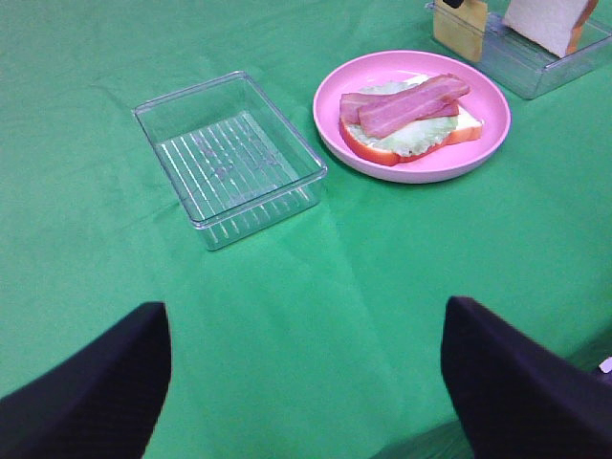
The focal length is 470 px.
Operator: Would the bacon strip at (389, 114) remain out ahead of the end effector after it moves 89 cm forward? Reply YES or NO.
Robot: NO.
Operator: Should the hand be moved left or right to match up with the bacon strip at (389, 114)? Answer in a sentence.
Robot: In this image, the bacon strip at (389, 114) sits on the gripper's right.
